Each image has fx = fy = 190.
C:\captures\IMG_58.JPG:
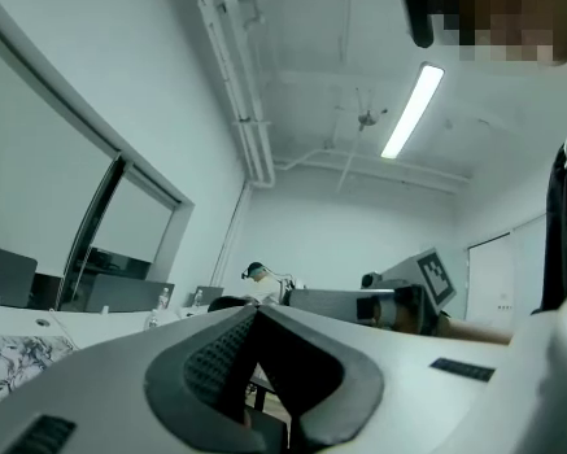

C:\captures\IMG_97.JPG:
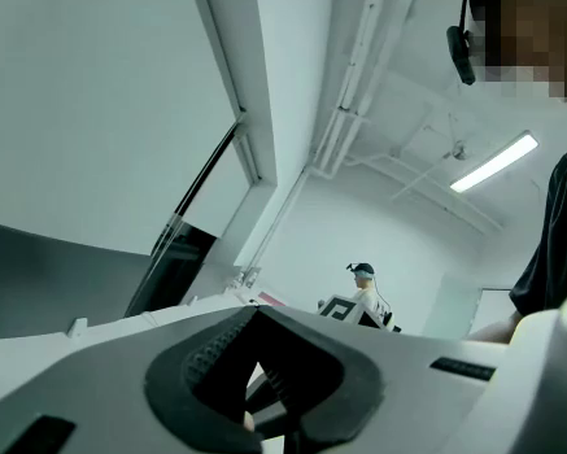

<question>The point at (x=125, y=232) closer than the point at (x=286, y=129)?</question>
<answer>Yes.</answer>
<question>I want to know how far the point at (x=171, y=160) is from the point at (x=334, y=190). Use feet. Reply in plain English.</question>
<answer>Around 9.4 feet.</answer>
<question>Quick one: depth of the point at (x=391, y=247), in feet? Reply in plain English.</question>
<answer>I'd say 9.9 feet.</answer>
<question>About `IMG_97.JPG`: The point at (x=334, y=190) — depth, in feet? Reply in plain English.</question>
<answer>Estimated at 10.4 feet.</answer>
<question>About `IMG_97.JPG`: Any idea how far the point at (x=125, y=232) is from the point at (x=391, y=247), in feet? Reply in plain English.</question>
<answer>Around 11.1 feet.</answer>
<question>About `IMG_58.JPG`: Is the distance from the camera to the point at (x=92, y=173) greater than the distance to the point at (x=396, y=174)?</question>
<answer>No.</answer>
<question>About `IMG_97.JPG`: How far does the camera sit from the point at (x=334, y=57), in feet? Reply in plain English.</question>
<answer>That's 5.1 feet.</answer>
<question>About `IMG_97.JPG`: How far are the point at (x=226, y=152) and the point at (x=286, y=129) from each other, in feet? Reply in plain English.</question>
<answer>Roughly 1.4 feet in a straight line.</answer>
